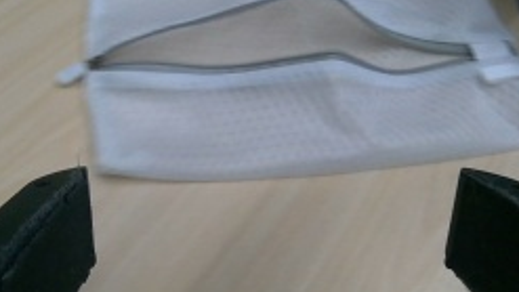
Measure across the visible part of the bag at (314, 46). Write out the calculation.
Physical size ≈ 28.4 cm
Edges: (87, 46), (515, 46)
Size in pixels = 515 − 87 = 428 px
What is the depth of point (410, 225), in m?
0.243
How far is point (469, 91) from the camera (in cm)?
28.7
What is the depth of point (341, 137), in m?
0.262
